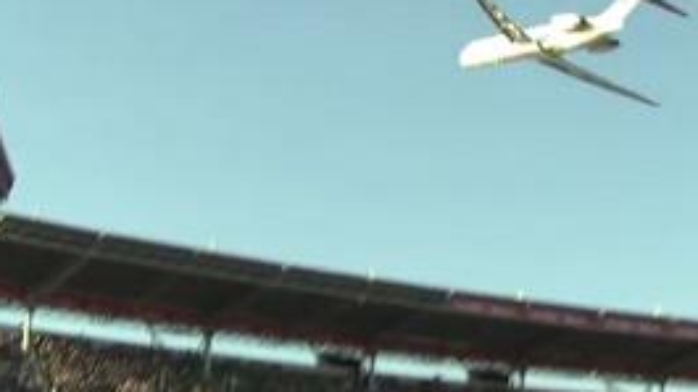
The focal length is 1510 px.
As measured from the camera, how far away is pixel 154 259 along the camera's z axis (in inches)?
2628

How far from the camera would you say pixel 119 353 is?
72.3 m

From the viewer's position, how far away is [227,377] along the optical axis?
74.8 meters

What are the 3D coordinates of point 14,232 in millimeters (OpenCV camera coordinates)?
(-13448, 1483, 63624)

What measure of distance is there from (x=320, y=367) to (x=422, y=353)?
5535 mm

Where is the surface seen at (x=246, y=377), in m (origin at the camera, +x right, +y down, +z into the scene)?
(-4.94, 8.88, 75.32)

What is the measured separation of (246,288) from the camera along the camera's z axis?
69724 mm

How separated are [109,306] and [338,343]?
1260cm

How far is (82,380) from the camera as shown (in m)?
68.8

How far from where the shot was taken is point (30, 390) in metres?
65.8

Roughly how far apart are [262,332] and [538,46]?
25.4 metres

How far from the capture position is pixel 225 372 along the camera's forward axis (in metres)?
75.1

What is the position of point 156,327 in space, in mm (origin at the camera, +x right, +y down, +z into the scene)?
(-8821, 6108, 72042)

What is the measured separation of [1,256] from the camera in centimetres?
6545

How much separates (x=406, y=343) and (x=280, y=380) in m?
6.91

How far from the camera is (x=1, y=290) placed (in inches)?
2686

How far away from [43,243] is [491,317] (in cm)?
2283

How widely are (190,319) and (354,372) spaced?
995 centimetres
